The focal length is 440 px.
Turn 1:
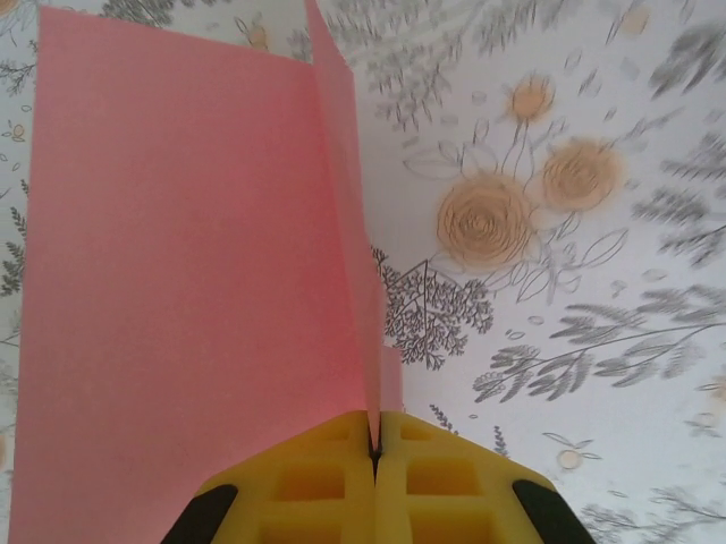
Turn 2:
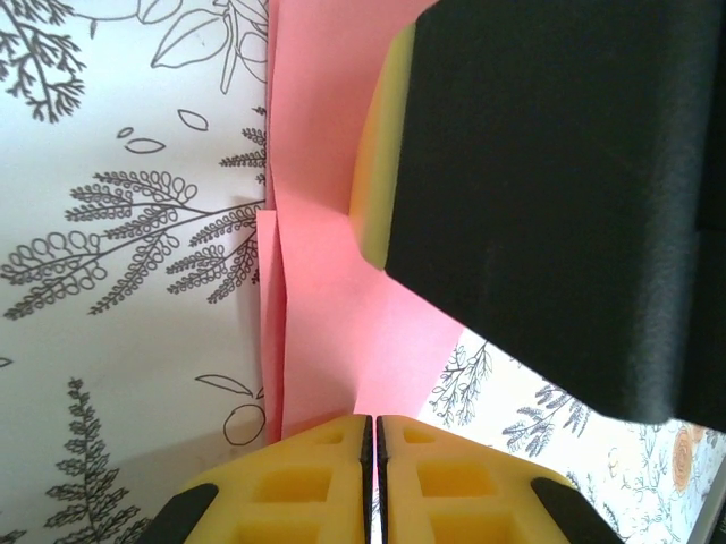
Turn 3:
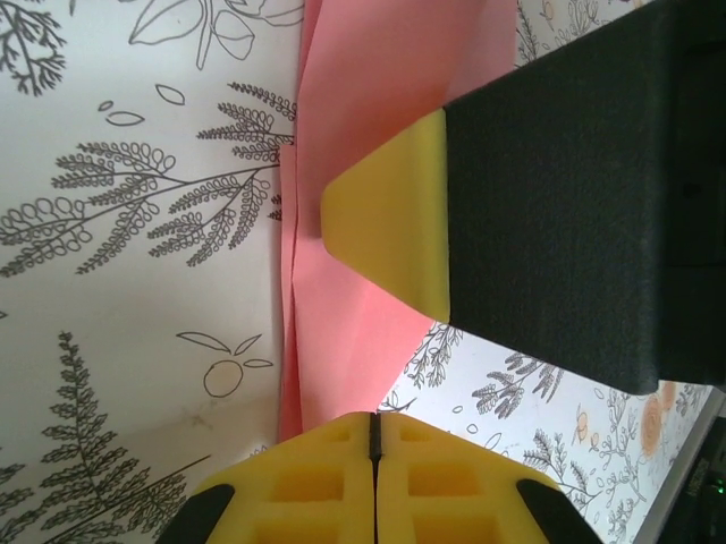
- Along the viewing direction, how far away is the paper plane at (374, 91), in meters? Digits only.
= 0.119
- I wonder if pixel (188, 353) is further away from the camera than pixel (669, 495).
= Nope
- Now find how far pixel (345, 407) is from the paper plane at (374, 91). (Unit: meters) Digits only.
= 0.084
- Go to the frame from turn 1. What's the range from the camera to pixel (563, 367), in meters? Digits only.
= 0.181
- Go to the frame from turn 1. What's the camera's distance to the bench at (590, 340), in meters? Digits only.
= 0.178
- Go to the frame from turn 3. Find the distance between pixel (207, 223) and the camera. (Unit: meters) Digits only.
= 0.091
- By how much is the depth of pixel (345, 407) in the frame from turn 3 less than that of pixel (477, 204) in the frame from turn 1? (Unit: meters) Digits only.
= 0.077
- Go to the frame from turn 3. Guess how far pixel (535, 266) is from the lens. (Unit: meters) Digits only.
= 0.070
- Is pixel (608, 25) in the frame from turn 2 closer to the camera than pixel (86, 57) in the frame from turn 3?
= Yep
